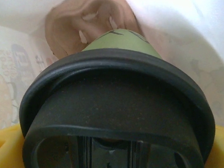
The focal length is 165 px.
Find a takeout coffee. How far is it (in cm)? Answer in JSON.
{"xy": [117, 106], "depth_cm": 5.1}
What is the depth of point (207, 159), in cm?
7.7
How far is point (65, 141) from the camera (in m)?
0.076
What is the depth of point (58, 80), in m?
0.065
